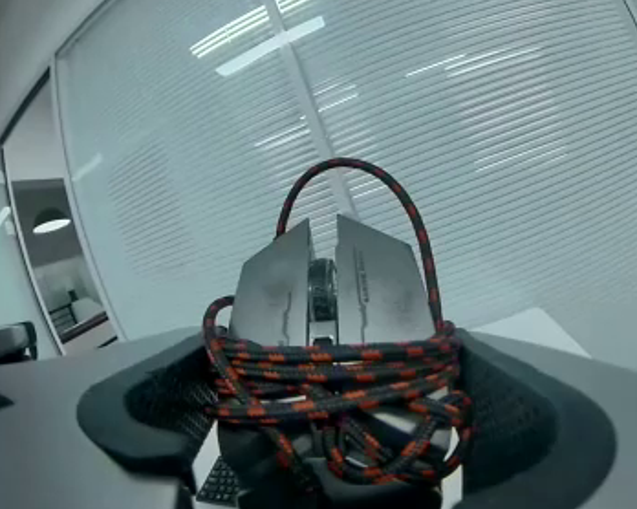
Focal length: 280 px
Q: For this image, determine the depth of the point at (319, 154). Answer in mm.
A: Roughly 749 millimetres.
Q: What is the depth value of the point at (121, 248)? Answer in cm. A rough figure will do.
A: About 101 centimetres from the camera.
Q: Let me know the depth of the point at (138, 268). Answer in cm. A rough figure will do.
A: Approximately 102 centimetres.
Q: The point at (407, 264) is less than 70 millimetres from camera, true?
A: no
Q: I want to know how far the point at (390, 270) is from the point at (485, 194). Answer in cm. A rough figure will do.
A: It comes to 76 centimetres.
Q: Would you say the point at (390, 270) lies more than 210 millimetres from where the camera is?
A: no
